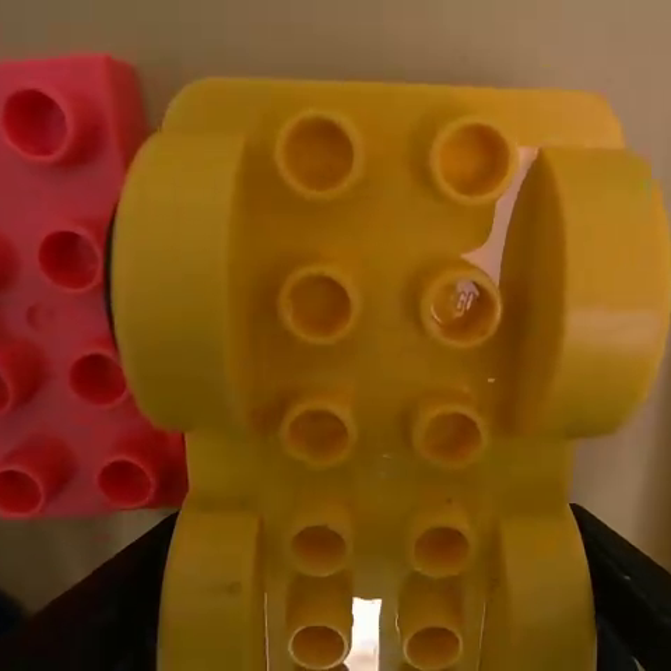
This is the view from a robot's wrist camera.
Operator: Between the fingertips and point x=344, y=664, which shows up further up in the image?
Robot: the fingertips
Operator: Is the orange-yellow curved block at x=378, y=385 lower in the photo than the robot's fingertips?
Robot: no
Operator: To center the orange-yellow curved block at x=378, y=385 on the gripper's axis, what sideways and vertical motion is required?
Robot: 0.0 cm right and 3.9 cm up
